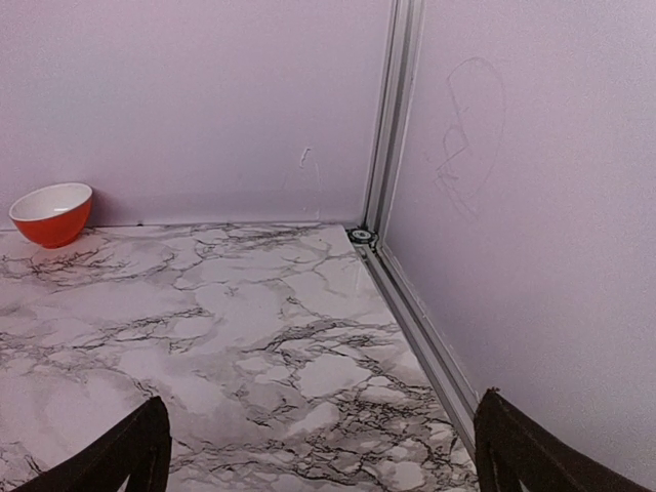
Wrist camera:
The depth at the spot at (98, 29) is 0.329 meters.
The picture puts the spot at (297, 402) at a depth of 0.234 meters.
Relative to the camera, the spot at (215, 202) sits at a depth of 0.478 meters.
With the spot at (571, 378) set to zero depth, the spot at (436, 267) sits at 0.195 meters.
